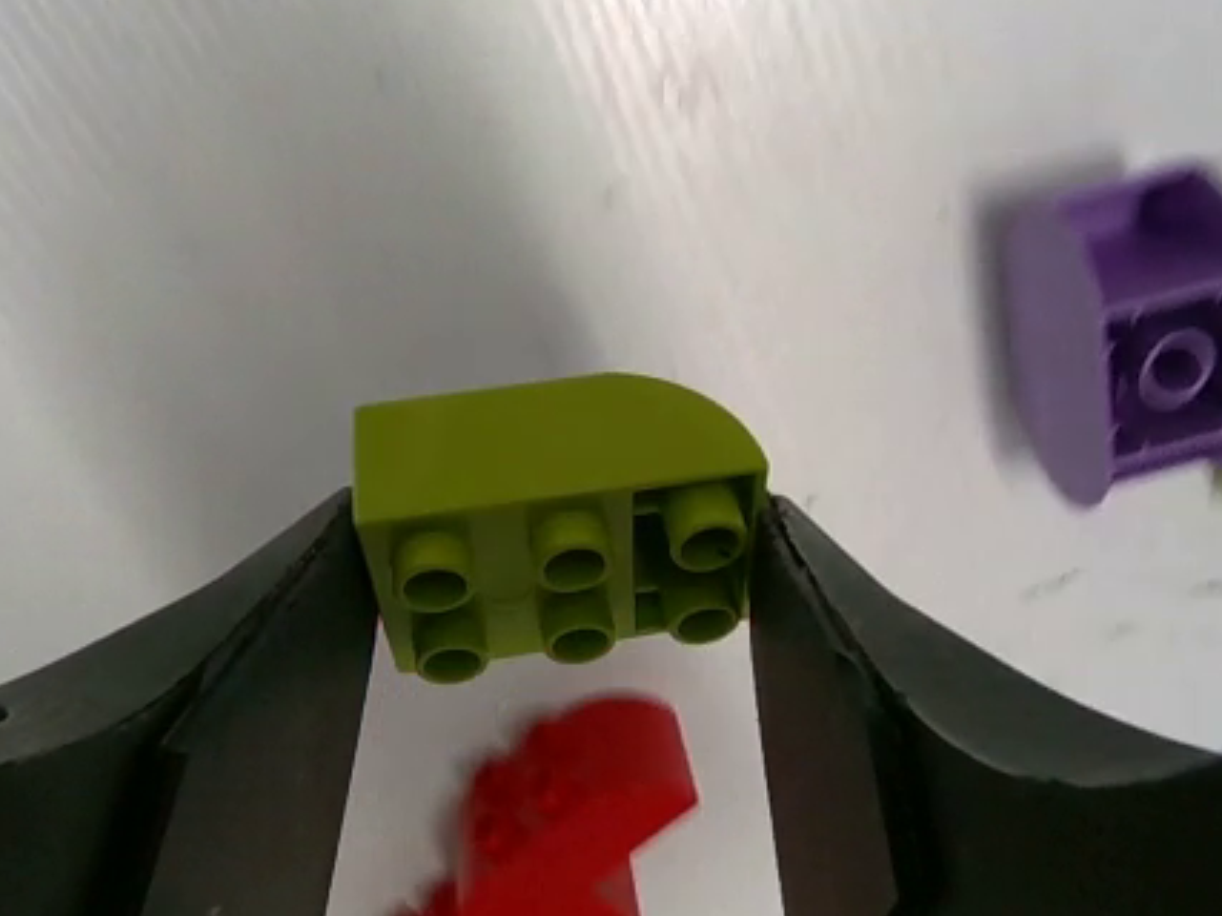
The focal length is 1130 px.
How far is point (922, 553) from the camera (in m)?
0.26
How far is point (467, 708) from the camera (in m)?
0.26
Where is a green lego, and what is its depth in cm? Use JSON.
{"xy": [565, 519], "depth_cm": 12.7}
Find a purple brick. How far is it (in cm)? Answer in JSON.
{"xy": [1137, 276], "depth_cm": 20.0}
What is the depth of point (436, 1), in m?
0.20
